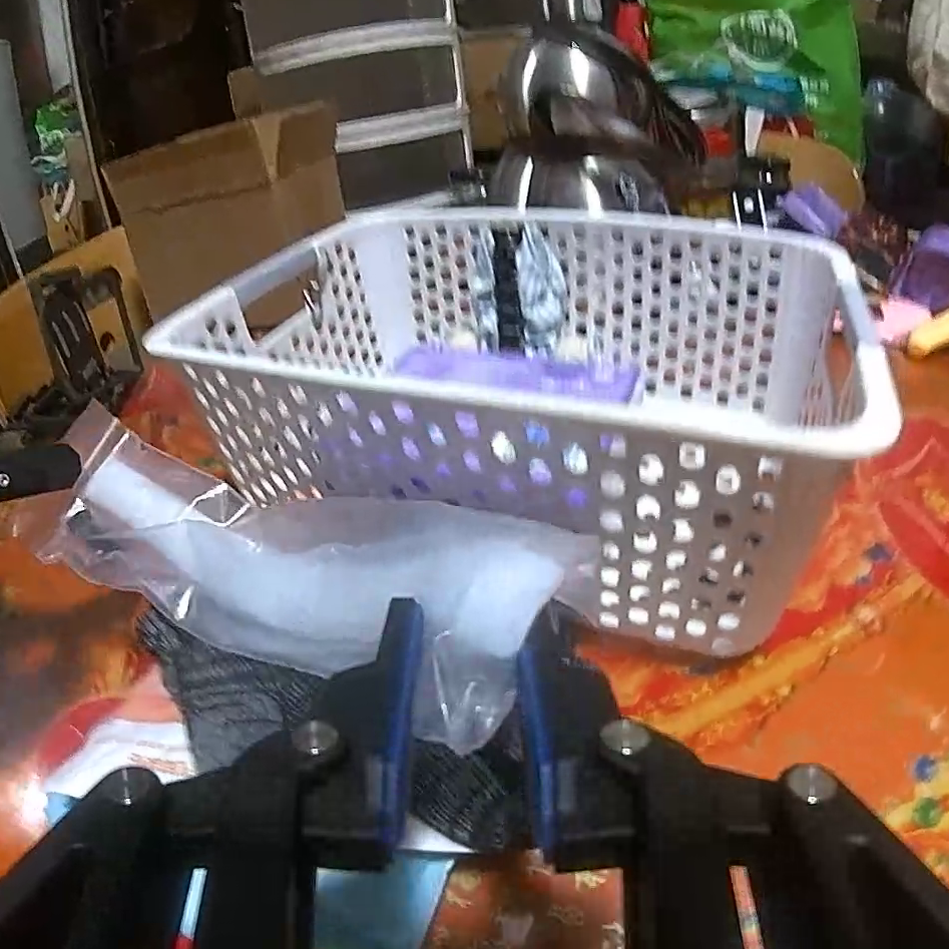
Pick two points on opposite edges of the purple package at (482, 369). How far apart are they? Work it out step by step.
Actual size ≈ 11.4 cm
Edge pixels: (396, 361), (639, 385)
Size in the image = √((639 - 396)² + (385 - 361)²) = 244 px
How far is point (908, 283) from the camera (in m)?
0.434
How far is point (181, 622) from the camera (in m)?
0.191
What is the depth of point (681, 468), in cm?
16.5
